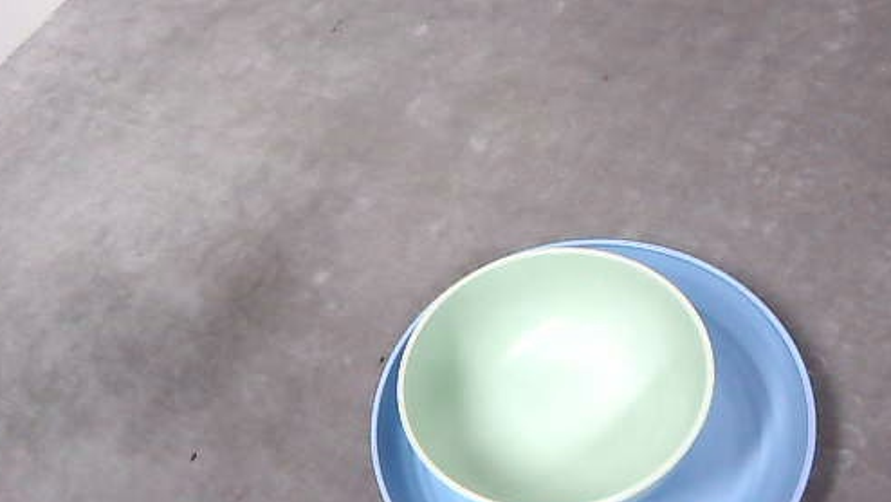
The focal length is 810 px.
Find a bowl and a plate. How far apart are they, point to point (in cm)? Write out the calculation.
Bowl: at (556, 378), depth ≈ 42.5 cm
Plate: at (771, 437), depth ≈ 36.8 cm
Difference across the image ≈ 8.6 cm
Depth difference = 42.5 - 36.8 = 5.7 cm
Straight-line distance = √(difference across the image² + depth difference²) = √(8.6² + 5.7²) = 10.3 cm
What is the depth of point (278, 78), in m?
0.651
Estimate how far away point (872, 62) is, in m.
0.474
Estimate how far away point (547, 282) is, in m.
0.421
